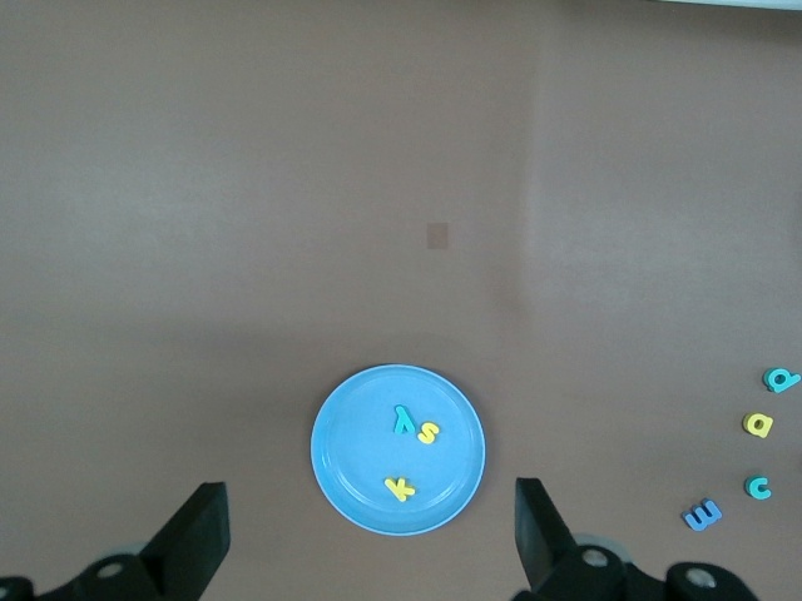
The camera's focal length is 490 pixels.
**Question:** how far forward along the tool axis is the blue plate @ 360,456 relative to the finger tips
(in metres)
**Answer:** 0.392 m

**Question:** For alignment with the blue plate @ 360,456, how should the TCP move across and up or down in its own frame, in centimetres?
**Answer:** 4.3 cm left / 14.9 cm down

